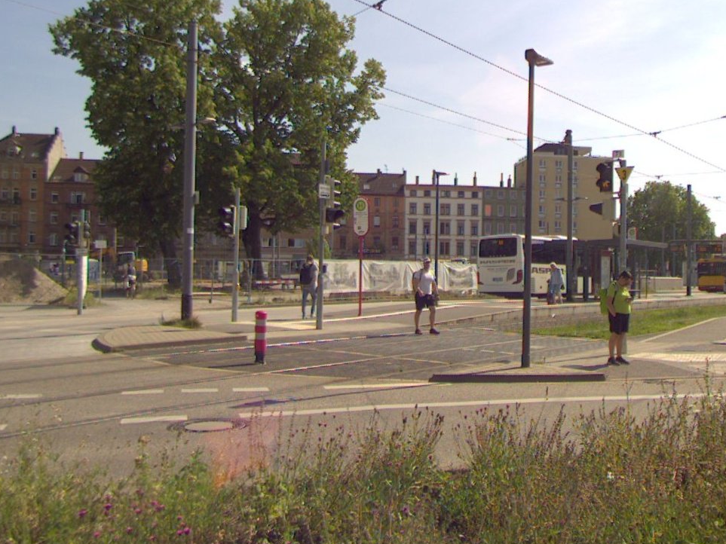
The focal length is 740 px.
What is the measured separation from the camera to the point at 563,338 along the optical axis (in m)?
15.8

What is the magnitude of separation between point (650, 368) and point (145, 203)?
41543 mm

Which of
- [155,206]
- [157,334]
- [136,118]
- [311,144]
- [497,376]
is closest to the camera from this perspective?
[497,376]

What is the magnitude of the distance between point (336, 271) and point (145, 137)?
1735cm

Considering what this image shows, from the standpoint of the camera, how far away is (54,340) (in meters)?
14.3

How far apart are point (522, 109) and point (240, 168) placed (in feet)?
117

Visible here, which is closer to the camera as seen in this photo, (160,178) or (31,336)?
(31,336)

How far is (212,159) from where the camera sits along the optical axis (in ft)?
156

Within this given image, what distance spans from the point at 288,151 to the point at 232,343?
112 ft

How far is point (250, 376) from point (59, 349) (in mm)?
4896

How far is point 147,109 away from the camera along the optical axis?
43092mm

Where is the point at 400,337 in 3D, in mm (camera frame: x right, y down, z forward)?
(804, 1313, 15483)

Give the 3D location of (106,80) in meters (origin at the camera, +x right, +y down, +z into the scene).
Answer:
(-15.63, -11.26, 46.19)

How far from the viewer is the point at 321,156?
5344 centimetres

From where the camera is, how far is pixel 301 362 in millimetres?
11551

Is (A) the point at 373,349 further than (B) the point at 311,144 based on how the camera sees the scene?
No

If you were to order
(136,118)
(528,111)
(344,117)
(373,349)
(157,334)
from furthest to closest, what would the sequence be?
1. (344,117)
2. (136,118)
3. (157,334)
4. (373,349)
5. (528,111)

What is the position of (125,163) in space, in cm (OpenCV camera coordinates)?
(-1518, -669, 4855)

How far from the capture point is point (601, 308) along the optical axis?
12.4 meters

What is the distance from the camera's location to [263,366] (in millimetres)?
11087

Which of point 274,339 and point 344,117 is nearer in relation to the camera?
point 274,339

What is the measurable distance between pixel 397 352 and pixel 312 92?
42058 mm

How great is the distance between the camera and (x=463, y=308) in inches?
905
